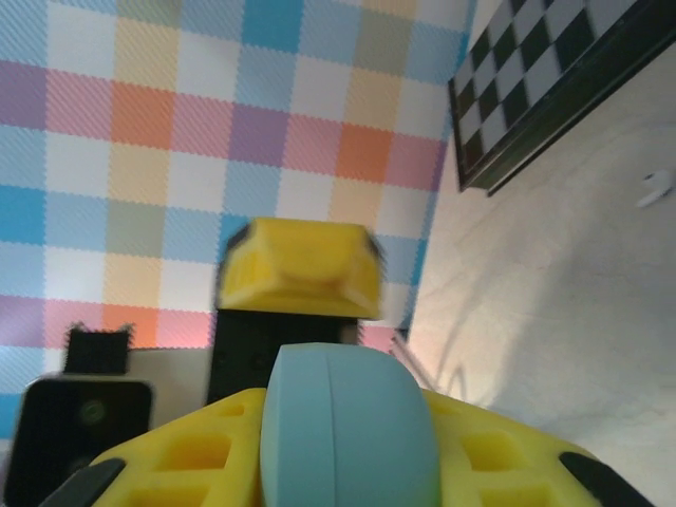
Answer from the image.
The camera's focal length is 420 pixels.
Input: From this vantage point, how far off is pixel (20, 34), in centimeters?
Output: 56.9 cm
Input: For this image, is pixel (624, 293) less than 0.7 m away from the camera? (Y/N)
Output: Y
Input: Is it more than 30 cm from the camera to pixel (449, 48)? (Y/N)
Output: Y
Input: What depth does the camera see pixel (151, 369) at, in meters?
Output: 0.167 m
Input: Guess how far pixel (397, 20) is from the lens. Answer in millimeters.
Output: 656 mm
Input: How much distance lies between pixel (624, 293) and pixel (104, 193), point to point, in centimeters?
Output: 67.3 cm
